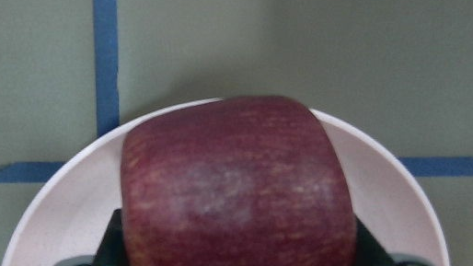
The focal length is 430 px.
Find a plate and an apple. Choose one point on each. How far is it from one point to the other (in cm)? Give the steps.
Plate: pixel (62, 226), depth ≈ 18.2 cm
Apple: pixel (240, 220), depth ≈ 10.6 cm
Gap across the image ≈ 7.2 cm
Depth gap = 18.2 − 10.6 = 7.6 cm
Straight-line distance = √(gap across the image² + depth gap²) = √(7.2² + 7.6²) = 10.5 cm
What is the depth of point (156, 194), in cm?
11.1
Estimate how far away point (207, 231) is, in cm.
10.6
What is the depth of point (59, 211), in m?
0.18
